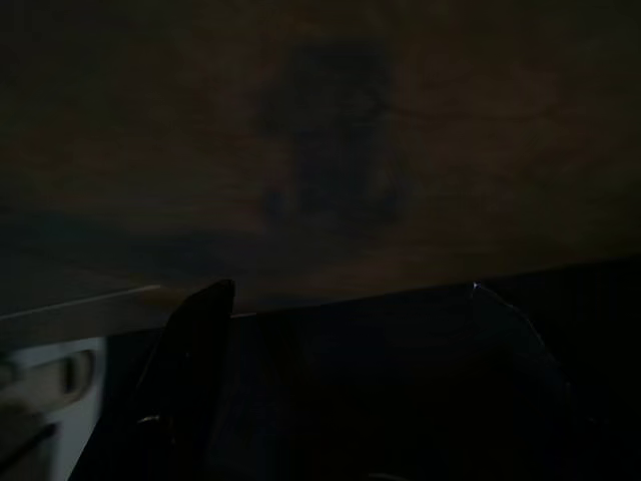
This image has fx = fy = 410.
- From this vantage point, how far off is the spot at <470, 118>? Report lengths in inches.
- 8.9in.
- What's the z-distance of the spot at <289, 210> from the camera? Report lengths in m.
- 0.309m.
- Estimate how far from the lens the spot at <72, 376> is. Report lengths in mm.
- 930mm.
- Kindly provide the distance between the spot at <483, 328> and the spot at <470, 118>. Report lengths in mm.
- 161mm.
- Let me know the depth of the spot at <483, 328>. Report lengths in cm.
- 9.8cm.
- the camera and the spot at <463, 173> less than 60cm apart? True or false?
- True.
